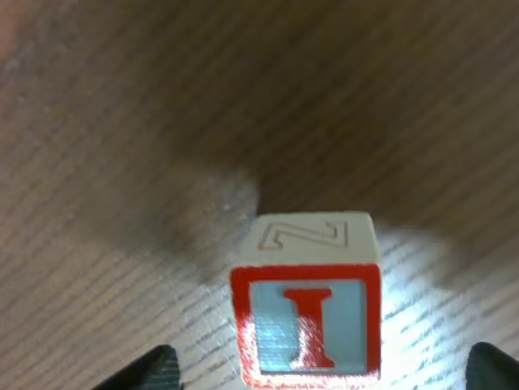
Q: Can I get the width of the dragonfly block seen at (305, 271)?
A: I'd estimate 2.8 centimetres.
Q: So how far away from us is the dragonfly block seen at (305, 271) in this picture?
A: It's 7.7 centimetres away.
